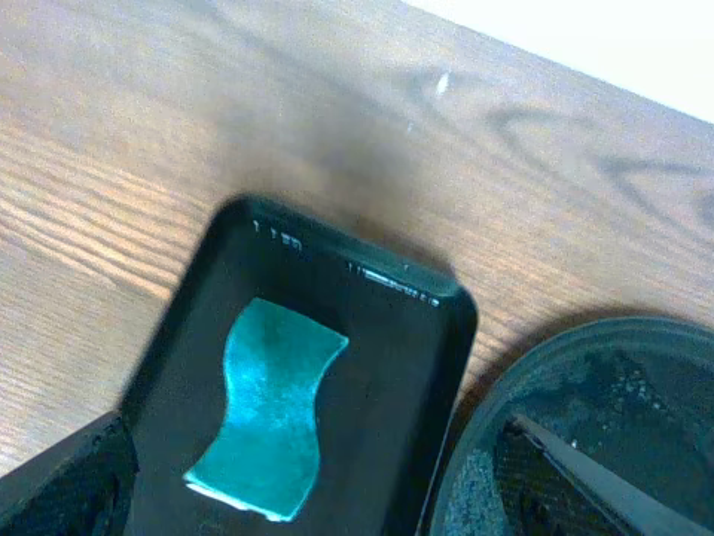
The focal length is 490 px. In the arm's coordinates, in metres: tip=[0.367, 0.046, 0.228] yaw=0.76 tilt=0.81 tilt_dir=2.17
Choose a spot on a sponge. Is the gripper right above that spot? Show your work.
Sponge: pixel (268, 410)
Where the gripper would land: (256, 439)
Offset right in the picture ≈ 0.006 m
Offset up in the picture ≈ 0.016 m
Picture right, in the arm's axes = (cos(yaw), sin(yaw)) = (cos(0.76), sin(0.76)) = (0.725, 0.689)
Picture up, in the arm's axes = (-sin(yaw), cos(yaw)) = (-0.689, 0.725)
Move = offset right * picture right + offset up * picture up = 0.006 * (0.725, 0.689) + 0.016 * (-0.689, 0.725) = (-0.007, 0.016) m
Target = tip + move = (0.367, 0.046) + (-0.007, 0.016) = (0.360, 0.062) m
Length of the move = sqrt((-0.007)^2 + 0.016^2) = 0.017 m
Lined up (within 0.02 m)? 0.017 < 0.02, so yes
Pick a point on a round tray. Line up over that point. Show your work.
Round tray: pixel (624, 432)
Where the gripper would land: (256, 439)
Offset right in the picture ≈ 0.266 m
Offset up in the picture ≈ 0.007 m
Picture right, in the arm's axes = (cos(yaw), sin(yaw)) = (cos(0.76), sin(0.76)) = (0.725, 0.689)
Picture up, in the arm's axes = (-sin(yaw), cos(yaw)) = (-0.689, 0.725)
Move = offset right * picture right + offset up * picture up = 0.266 * (0.725, 0.689) + 0.007 * (-0.689, 0.725) = (0.188, 0.188) m
Target = tip + move = (0.367, 0.046) + (0.188, 0.188) = (0.555, 0.234) m
Length of the move = sqrt(0.188^2 + 0.188^2) = 0.266 m
Lined up already (within 0.02 m)? 0.266 >= 0.02, so no
